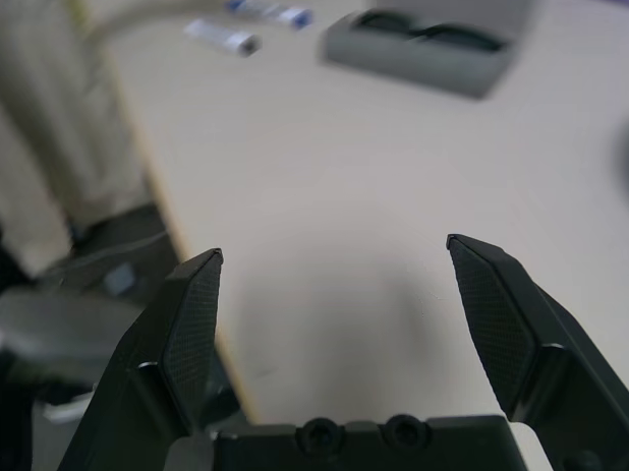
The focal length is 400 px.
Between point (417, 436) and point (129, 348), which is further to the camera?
point (129, 348)

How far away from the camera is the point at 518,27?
0.346 metres

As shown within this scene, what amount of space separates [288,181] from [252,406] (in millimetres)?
151

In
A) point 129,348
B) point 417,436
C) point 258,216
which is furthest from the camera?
point 258,216

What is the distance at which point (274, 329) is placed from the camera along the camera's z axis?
20.5 centimetres

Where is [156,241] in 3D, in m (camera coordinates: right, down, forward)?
(-0.528, 0.021, 1.328)

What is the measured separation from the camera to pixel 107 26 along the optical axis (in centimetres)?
51.5

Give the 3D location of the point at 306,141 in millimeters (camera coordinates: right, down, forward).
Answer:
(-6, -71, 304)

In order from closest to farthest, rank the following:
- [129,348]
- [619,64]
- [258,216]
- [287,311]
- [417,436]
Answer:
[417,436] < [129,348] < [287,311] < [258,216] < [619,64]

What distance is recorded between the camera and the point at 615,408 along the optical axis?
6.6cm

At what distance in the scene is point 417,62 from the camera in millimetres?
323

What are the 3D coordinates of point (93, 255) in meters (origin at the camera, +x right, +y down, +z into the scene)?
(-0.726, 0.067, 1.296)

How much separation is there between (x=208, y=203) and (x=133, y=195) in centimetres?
127.3

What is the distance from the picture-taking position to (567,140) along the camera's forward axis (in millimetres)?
269

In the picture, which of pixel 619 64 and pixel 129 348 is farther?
pixel 619 64

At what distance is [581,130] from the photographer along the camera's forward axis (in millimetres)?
274

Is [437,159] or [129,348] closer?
[129,348]

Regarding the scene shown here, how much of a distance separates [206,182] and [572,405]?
0.256 meters

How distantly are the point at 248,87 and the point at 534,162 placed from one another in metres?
0.246

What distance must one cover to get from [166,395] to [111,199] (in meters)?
1.457

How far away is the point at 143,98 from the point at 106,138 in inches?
39.47

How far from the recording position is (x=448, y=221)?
237 millimetres

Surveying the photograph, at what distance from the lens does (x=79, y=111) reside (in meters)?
1.156
